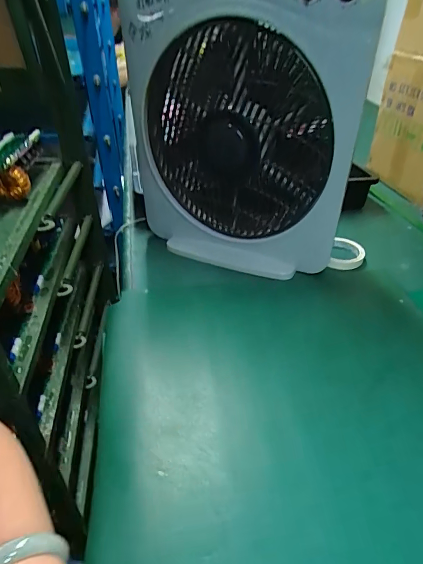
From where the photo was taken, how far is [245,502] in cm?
36.1

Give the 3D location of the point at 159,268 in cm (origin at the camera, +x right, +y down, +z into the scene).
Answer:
(-9.4, -2.1, 72.5)

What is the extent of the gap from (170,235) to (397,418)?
0.532 meters

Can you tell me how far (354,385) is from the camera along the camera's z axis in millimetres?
479

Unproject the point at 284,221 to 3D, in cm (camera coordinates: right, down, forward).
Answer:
(12.6, -10.0, 66.7)

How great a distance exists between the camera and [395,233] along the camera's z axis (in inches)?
34.12

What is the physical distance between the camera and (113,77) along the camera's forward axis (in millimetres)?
1455

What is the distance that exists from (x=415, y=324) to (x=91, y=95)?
0.804 m

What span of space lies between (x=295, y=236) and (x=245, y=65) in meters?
0.263

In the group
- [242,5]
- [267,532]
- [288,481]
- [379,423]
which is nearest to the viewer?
[267,532]

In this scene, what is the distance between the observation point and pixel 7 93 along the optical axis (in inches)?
29.35

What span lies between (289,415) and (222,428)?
0.269ft

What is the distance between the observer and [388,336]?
0.556 meters

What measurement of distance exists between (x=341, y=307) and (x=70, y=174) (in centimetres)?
59.1

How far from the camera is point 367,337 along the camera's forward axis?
55.8 cm

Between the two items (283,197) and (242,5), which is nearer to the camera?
(242,5)

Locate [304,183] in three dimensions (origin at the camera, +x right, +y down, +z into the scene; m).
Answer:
(0.147, -0.149, 0.613)

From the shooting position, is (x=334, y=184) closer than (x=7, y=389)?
No

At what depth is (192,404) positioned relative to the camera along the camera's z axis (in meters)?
0.463

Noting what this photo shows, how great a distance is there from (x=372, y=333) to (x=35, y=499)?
0.480 metres

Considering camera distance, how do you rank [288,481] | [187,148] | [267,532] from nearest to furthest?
[267,532], [288,481], [187,148]

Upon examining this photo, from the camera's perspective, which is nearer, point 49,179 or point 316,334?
point 316,334

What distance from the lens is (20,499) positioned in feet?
1.083
